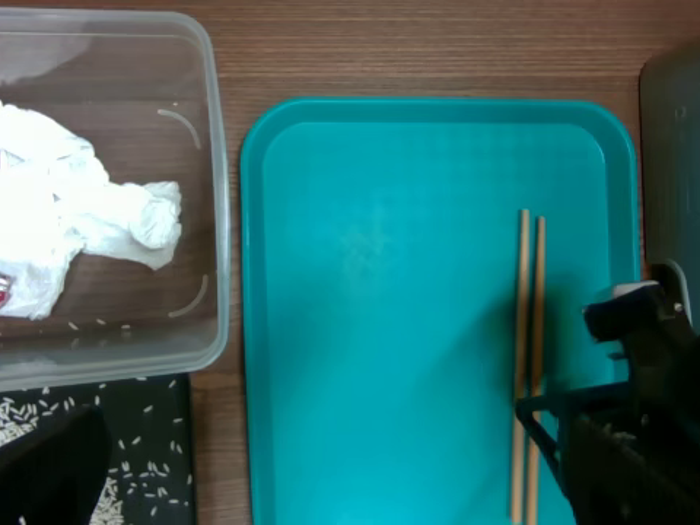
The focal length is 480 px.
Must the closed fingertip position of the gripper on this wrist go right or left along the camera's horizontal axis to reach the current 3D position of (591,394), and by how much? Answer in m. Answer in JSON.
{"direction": "right", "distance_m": 0.150}

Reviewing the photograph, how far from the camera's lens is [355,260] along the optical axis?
0.35 m

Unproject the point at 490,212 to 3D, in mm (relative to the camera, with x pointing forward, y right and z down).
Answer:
(369, 108, -39)

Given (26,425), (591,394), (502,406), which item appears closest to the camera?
(591,394)

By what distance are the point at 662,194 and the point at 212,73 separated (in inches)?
13.70

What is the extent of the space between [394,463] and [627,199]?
273mm

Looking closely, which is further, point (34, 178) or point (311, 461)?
point (311, 461)

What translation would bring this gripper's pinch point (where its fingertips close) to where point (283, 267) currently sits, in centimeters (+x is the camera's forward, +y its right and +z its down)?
(24.7, -4.5, -3.0)

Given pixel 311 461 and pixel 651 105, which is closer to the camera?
pixel 311 461

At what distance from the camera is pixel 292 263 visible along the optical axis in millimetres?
343

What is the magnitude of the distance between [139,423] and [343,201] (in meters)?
0.21

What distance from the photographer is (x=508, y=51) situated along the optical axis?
1.235 feet

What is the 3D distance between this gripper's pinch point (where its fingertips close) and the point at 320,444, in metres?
0.27

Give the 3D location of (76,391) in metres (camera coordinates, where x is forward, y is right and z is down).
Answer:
(0.316, -0.187, 0.088)

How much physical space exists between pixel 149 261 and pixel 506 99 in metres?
0.29

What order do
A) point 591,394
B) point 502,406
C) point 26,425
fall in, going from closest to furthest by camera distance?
point 591,394 → point 26,425 → point 502,406

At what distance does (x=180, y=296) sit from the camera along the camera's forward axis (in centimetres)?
33.1

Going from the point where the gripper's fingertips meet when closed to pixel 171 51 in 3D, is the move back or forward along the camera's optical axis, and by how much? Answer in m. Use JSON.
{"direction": "forward", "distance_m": 0.165}

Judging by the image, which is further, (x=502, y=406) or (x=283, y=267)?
(x=502, y=406)

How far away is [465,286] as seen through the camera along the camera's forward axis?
0.36 m

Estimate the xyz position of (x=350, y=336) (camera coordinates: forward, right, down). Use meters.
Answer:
(0.349, 0.000, 0.054)

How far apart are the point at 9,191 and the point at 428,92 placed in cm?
29.7

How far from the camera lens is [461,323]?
1.194ft

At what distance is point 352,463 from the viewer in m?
0.35

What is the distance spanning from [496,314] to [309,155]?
0.612ft

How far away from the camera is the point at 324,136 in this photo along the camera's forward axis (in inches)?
13.70

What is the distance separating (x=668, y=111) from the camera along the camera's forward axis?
370mm
